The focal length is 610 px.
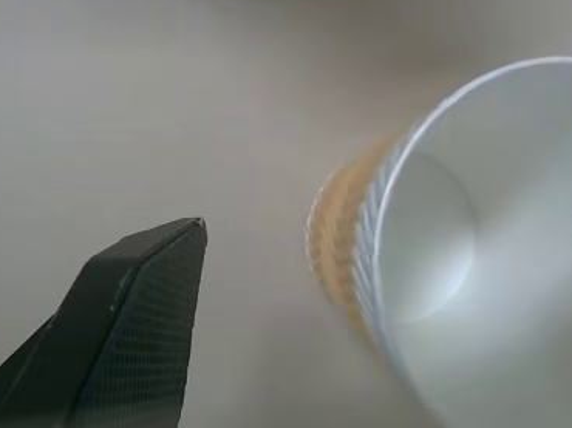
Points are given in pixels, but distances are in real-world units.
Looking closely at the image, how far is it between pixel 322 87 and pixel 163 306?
12.0 cm

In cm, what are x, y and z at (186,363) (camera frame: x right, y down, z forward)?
(-1.5, 2.2, 9.3)

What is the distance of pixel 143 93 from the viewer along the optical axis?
0.176 metres

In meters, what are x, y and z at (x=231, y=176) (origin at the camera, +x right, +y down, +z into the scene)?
(-0.016, -0.011, 0.182)

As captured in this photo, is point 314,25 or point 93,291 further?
point 314,25

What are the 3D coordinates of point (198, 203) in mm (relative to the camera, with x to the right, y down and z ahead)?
(-25, -3, 179)

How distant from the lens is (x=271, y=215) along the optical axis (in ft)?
0.603

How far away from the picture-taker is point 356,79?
18.9cm

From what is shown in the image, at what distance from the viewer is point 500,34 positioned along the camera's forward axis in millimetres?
200

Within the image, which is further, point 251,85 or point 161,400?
point 251,85

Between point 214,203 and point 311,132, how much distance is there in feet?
0.120

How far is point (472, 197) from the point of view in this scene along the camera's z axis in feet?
0.608

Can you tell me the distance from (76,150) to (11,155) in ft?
0.054

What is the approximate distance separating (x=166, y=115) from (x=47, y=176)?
36 millimetres

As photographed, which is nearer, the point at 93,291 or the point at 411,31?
the point at 93,291

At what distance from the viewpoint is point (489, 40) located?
199 mm

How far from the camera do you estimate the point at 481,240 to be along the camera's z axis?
0.609 feet

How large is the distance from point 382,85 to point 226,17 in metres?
0.053

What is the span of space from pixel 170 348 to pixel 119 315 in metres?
0.019

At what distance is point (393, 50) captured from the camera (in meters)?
0.192

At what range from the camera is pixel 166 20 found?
17.7cm
